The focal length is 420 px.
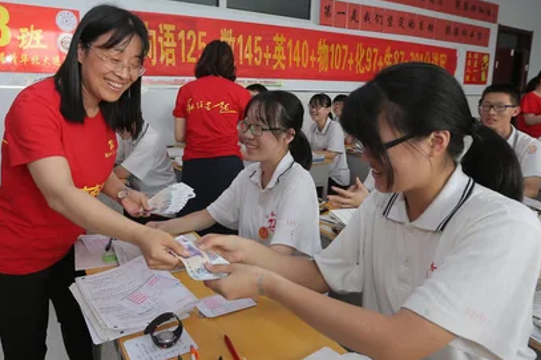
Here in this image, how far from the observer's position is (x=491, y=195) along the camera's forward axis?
2.92 feet

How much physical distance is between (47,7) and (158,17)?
0.89m

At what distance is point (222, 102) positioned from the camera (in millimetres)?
2727

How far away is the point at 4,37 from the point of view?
303 centimetres

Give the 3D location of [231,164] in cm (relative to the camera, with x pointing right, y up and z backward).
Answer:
(-26, 11, -280)

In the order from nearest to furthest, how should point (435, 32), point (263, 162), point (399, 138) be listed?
1. point (399, 138)
2. point (263, 162)
3. point (435, 32)

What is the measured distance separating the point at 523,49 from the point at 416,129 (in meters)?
7.66

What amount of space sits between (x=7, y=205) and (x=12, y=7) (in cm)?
250

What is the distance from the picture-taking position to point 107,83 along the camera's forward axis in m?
1.23

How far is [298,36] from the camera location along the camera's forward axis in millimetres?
4588

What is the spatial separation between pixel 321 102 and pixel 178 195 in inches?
123

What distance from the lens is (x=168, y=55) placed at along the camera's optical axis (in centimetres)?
378

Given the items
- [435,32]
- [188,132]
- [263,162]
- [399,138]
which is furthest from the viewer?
[435,32]

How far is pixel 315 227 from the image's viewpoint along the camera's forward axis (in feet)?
5.03

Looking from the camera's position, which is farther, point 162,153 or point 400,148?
point 162,153

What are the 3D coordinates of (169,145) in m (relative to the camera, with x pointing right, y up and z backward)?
(-1.01, 0.34, -4.13)

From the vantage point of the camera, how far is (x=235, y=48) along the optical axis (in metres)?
4.19

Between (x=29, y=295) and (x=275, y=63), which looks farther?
(x=275, y=63)

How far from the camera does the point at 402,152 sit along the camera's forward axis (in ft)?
2.78

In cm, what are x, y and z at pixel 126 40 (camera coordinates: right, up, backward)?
(-42, 40, -120)

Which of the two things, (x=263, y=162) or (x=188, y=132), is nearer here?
(x=263, y=162)

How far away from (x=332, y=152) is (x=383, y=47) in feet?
6.17

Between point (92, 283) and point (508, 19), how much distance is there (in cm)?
745
